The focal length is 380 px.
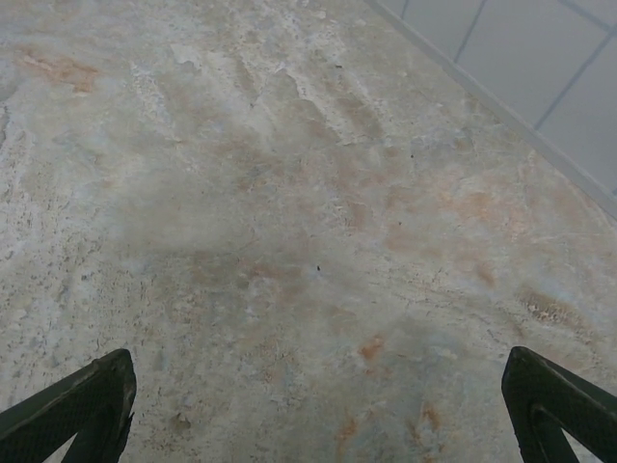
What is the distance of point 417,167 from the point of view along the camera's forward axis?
17.3 cm

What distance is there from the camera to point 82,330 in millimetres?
126

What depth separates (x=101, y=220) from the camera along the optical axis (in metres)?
0.15

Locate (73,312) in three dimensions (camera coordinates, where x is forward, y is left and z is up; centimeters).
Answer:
(12.9, 8.2, -2.8)

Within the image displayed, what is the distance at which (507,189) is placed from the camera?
17.0 cm

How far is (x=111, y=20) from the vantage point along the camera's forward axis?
21.3 centimetres

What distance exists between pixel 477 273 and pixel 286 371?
0.08 meters

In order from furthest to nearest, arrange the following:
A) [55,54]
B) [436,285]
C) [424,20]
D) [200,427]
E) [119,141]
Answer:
[424,20], [55,54], [119,141], [436,285], [200,427]

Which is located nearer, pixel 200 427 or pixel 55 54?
pixel 200 427

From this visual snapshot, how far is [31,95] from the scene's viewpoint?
7.06 inches

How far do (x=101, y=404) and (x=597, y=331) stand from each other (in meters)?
0.16

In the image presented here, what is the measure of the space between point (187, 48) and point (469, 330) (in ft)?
0.65

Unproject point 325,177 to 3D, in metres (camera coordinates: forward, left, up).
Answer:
(0.166, -0.006, 0.024)

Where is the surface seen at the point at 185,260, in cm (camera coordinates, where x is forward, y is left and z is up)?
(14.1, 4.7, -1.1)

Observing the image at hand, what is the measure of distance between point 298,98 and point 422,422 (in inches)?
6.00

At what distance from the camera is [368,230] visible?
15.4 cm

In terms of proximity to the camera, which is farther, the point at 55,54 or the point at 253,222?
the point at 55,54

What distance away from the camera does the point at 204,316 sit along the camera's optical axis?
131 millimetres

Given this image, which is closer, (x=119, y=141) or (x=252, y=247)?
(x=252, y=247)

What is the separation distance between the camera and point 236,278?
0.458 feet

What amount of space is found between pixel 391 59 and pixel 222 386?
0.620ft

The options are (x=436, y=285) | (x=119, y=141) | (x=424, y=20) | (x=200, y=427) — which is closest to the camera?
(x=200, y=427)
